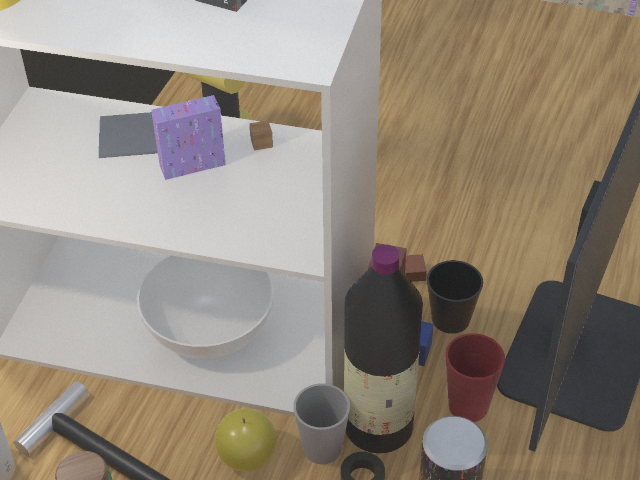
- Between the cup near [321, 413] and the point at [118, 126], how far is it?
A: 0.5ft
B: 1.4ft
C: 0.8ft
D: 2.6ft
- B
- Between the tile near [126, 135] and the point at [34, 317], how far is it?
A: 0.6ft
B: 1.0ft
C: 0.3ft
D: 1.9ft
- B
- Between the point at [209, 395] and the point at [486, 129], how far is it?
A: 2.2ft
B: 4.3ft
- A
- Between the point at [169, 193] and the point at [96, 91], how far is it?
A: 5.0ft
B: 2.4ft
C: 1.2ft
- B
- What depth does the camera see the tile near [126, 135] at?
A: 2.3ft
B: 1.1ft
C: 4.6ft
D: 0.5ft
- C
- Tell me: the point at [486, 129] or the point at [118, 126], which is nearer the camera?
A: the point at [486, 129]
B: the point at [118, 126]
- B
